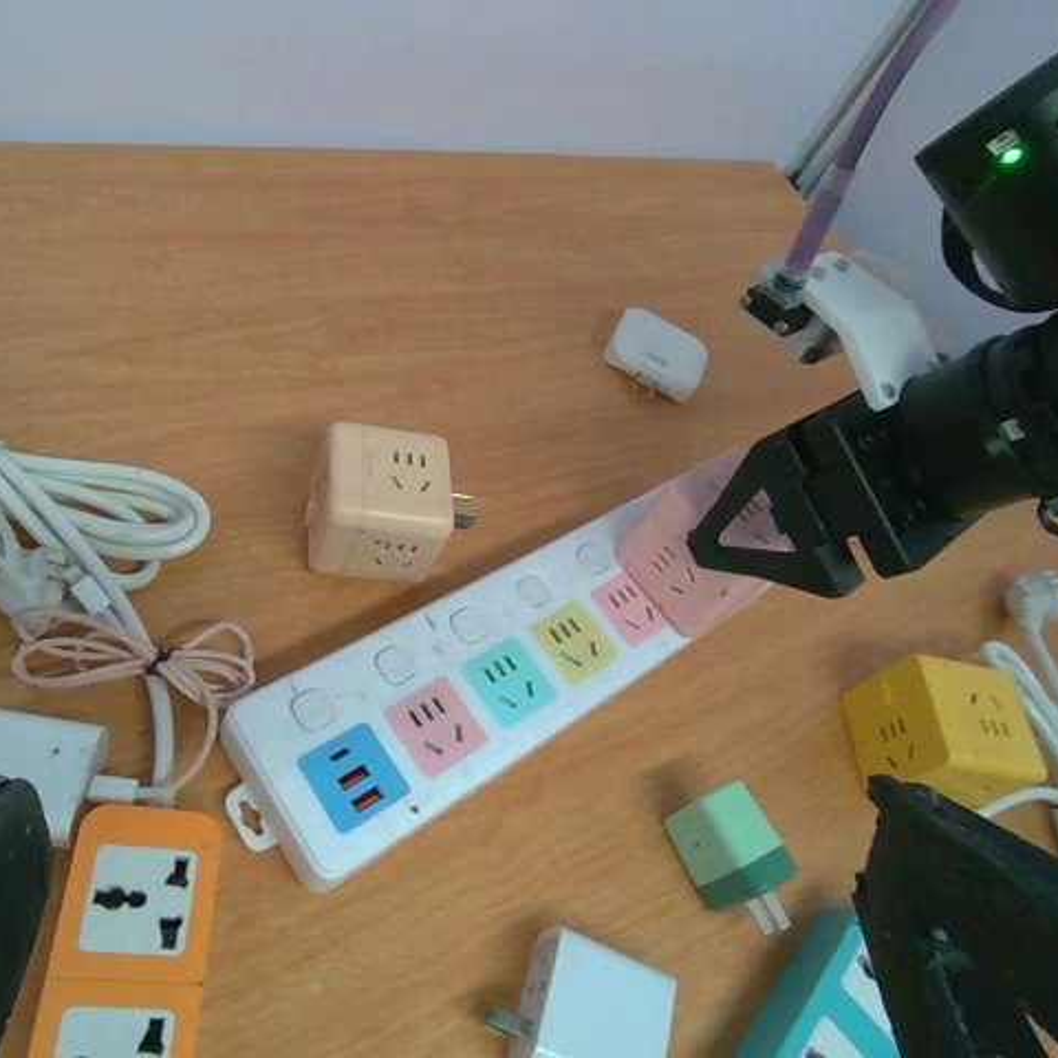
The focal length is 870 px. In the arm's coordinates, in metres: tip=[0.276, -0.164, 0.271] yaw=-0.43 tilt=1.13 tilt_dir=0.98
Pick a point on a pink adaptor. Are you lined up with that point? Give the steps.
Pink adaptor: pixel (660, 543)
Going straight down, the gripper lands at: (202, 1056)
Gap right in the image ≈ 0.170 m
Gap up in the image ≈ 0.213 m
Image right, in the arm's axes = (cos(yaw), sin(yaw)) = (cos(-0.43), sin(-0.43)) = (0.909, -0.417)
Image up, in the arm's axes = (-sin(yaw), cos(yaw)) = (0.417, 0.909)
Move = gap right * image right + gap up * image up = 0.170 * (0.909, -0.417) + 0.213 * (0.417, 0.909) = (0.243, 0.123) m
Target = tip + move = (0.276, -0.164) + (0.243, 0.123) = (0.519, -0.041) m
Length of the move = sqrt(0.243^2 + 0.123^2) = 0.272 m
Lined up (within 0.02 m)? 0.272 >= 0.02, so no
